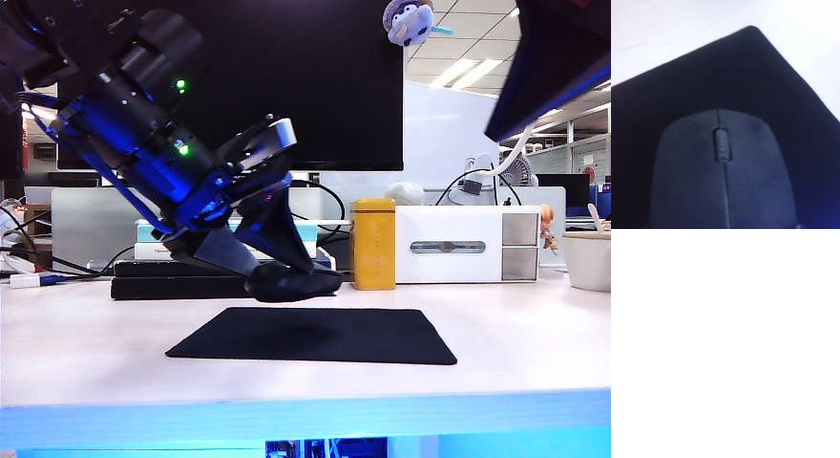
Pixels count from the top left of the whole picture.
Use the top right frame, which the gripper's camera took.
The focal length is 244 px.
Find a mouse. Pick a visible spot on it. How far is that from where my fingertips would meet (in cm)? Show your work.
Where the fingertips would meet: at (724, 228), depth ≈ 9.5 cm
Mouse: at (723, 184), depth ≈ 9.5 cm
Forward = object depth − fingertip depth = 9.5 − 9.5 = 0.0 cm
Right of the fingertips ≈ -0.1 cm
Down from the fingertips ≈ -1.7 cm
Distance = √(forward² + right² + down²) = √(0.0² + (-0.1)² + (-1.7)²) = 1.7 cm
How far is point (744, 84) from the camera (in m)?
0.20
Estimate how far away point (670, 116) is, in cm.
17.1
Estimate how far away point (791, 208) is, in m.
0.10
